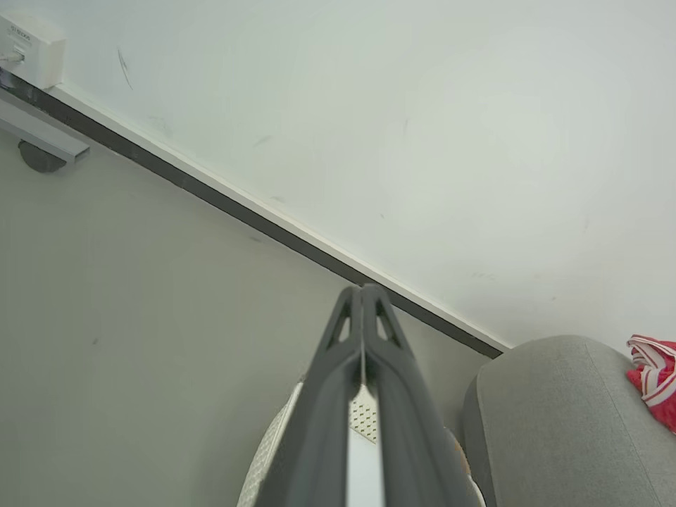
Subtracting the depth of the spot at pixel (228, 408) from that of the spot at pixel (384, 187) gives 19 centimetres.
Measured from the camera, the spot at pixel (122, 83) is 63 centimetres away.
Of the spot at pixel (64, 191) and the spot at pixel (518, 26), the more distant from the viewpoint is the spot at pixel (64, 191).
